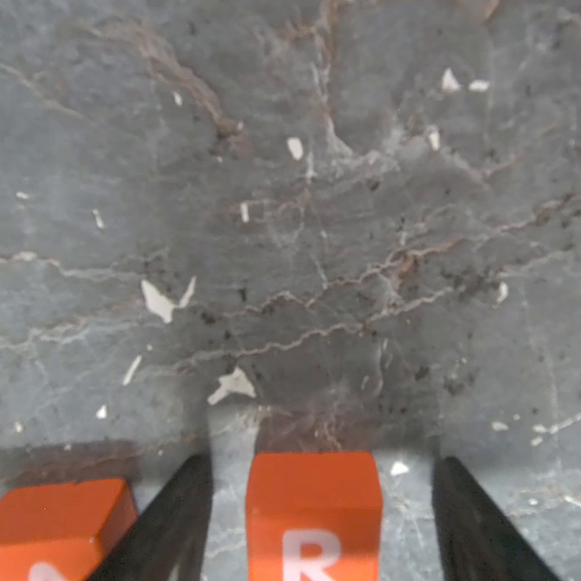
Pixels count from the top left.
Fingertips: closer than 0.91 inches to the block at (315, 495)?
Yes.
